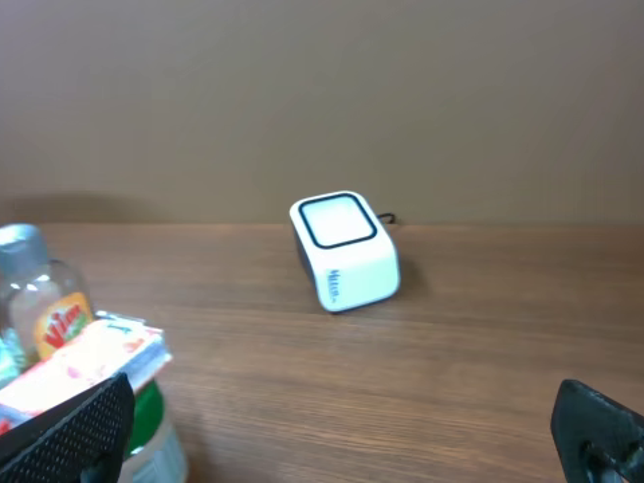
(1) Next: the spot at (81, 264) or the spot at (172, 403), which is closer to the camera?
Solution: The spot at (172, 403)
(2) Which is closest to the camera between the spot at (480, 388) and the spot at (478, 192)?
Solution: The spot at (480, 388)
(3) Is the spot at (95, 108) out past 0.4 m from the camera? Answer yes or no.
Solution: Yes
